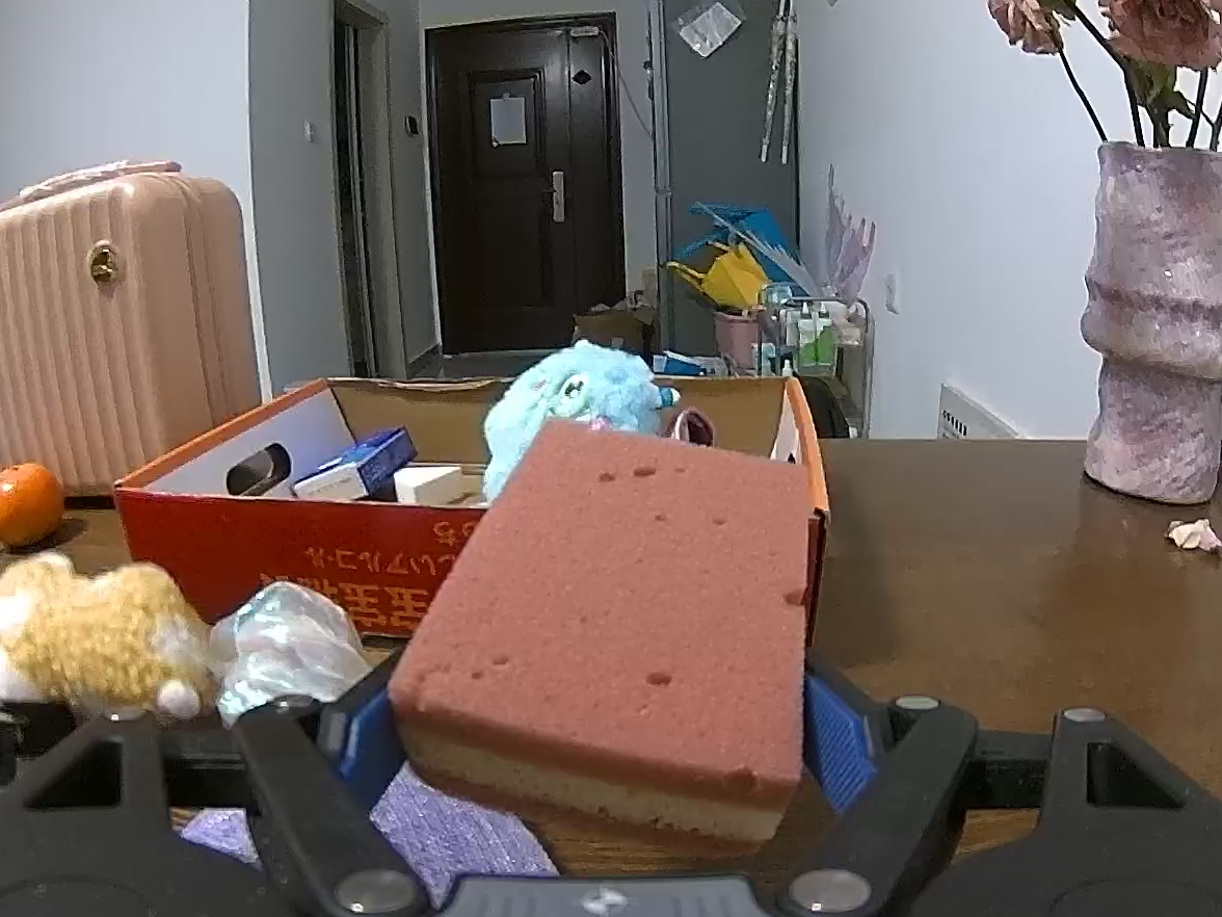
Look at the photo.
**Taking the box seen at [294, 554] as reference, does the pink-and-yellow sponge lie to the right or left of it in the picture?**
right

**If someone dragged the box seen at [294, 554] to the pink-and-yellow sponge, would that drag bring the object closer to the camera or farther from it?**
closer

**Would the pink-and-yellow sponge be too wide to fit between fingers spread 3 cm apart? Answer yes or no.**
yes

